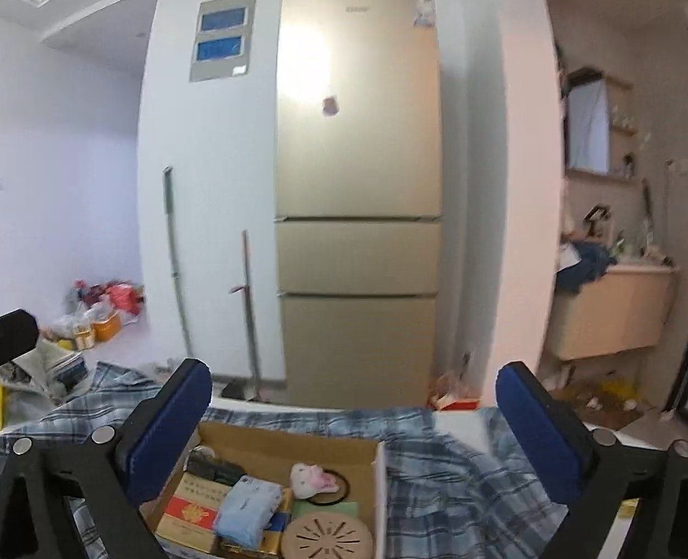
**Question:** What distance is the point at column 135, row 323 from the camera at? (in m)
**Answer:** 2.54 m

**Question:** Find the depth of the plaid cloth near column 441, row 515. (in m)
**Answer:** 0.28 m

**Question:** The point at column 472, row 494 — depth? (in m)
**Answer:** 0.29 m

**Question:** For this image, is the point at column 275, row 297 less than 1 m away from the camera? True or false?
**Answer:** false

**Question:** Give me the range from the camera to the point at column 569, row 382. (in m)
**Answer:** 1.65 m

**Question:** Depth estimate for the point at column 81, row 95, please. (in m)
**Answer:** 2.04 m

